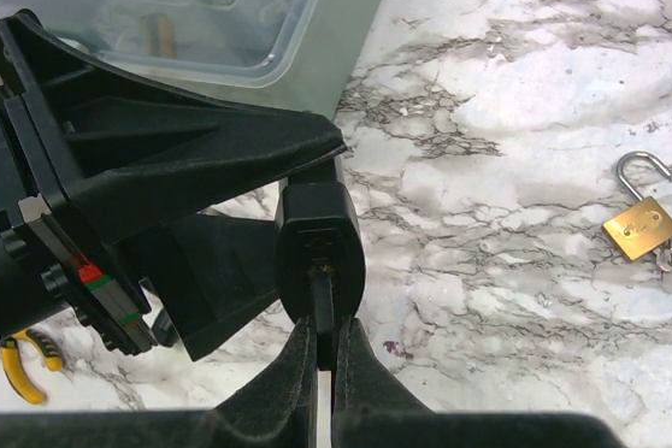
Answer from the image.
Taking error as where the robot ended minus where it should be, in image x increasing rightward: if it should be at the brass padlock at <643, 229> but ended at the yellow-handled pliers at <43, 343>, is the error positive or negative?

negative

In a horizontally flipped copy of this photo, is the brass padlock at <643, 229> to the left or right of the yellow-handled pliers at <43, 343>?

left

If a lamp at the camera lit two equally pale objects, which would get less light, the yellow-handled pliers at <43, 343> or the brass padlock at <643, 229>?

the yellow-handled pliers

If a banner gradually covered the image from the bottom up, which of the yellow-handled pliers at <43, 343> or the brass padlock at <643, 229> would be hidden first?

the yellow-handled pliers

Dragging both straight at the camera, does the brass padlock at <643, 229> reach it before the yellow-handled pliers at <43, 343>?

yes

